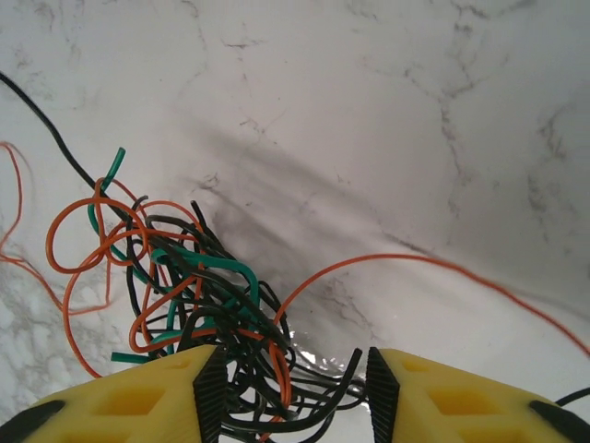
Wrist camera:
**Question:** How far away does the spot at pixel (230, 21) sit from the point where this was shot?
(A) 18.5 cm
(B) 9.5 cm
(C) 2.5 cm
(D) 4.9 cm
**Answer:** A

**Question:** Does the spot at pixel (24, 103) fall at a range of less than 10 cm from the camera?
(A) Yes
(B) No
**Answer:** B

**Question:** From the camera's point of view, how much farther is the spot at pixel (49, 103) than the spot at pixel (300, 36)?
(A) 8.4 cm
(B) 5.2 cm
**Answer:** A

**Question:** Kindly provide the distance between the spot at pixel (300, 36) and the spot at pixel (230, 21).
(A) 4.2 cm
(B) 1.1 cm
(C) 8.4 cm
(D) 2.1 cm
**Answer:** A

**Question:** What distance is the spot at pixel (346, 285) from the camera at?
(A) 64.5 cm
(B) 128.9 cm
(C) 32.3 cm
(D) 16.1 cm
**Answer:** D

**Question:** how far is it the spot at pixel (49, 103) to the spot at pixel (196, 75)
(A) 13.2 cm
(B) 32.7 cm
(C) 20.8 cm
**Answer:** A

